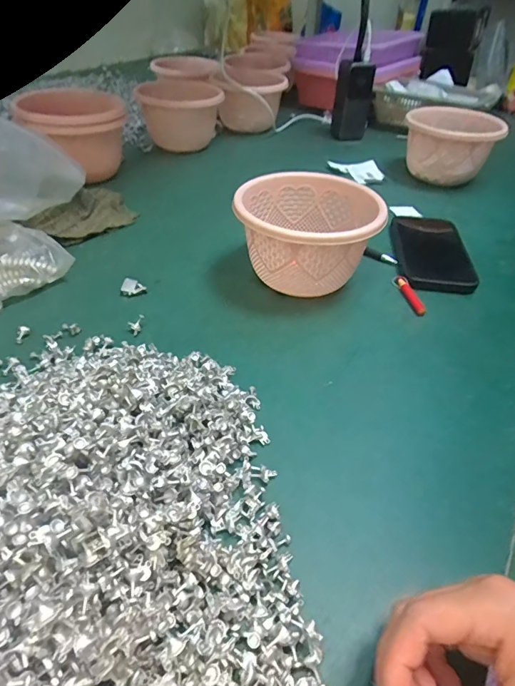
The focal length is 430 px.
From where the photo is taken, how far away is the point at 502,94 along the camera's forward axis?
0.89 meters

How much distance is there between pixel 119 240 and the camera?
51.5 cm

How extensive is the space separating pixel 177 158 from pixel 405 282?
1.547 feet

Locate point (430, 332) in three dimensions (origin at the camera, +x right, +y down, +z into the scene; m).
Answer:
(0.163, -0.010, 0.408)

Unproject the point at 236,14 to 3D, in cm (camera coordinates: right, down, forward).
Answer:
(-8.9, -138.2, 182.0)

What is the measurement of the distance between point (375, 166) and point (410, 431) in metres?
0.49

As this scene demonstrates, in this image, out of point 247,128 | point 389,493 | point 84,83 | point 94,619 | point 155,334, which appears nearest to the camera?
point 94,619

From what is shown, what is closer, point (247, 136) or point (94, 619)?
point (94, 619)

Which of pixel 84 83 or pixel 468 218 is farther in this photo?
pixel 84 83

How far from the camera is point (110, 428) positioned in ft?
0.81

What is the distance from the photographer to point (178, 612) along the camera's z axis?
220 millimetres

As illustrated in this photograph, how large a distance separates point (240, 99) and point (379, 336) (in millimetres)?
544

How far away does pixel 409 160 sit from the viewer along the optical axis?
2.170 ft

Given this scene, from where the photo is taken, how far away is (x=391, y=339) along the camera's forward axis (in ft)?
1.35

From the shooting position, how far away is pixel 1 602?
17.8 cm

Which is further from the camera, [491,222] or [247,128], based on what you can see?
[247,128]

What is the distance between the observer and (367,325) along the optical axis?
0.43m

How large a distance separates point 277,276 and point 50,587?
1.017 ft

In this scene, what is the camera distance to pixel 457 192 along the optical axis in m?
0.66

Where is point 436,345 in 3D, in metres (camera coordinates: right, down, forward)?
(0.166, 0.002, 0.402)

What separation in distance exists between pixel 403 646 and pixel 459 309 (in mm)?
332

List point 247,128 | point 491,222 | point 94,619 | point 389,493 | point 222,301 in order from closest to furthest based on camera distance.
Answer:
point 94,619 < point 389,493 < point 222,301 < point 491,222 < point 247,128

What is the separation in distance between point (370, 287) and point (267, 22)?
74.81 inches
